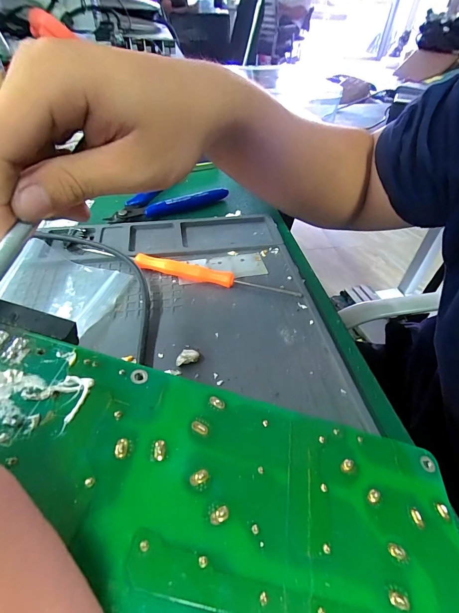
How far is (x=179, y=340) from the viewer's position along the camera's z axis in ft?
0.655

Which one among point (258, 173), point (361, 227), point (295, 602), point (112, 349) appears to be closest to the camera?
point (295, 602)

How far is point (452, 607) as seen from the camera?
0.302 feet

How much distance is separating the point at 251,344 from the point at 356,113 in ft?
2.034

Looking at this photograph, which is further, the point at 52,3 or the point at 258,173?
the point at 52,3

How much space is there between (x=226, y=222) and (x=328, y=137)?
11.2 centimetres

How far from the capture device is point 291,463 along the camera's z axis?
11.0 cm

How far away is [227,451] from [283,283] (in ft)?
0.506

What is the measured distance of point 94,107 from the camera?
129 mm

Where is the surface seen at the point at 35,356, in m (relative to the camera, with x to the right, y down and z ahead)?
(-0.069, 0.018, 0.113)

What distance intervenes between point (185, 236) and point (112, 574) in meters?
0.241

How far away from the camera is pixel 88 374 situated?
0.114 m

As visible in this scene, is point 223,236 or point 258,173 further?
point 223,236

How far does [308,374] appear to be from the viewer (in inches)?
7.24

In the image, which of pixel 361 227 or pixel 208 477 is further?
pixel 361 227

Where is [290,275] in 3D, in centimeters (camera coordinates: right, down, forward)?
(4.8, -2.4, 24.8)

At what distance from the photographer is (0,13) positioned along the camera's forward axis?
1561 mm

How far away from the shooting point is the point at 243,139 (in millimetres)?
195

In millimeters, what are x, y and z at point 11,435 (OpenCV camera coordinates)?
(-65, 38, 95)

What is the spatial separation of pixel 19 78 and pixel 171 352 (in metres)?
0.141

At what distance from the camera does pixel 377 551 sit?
0.098 meters

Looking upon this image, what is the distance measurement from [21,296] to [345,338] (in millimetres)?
225

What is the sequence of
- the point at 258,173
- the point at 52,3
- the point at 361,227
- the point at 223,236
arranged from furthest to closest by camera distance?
the point at 52,3
the point at 361,227
the point at 223,236
the point at 258,173
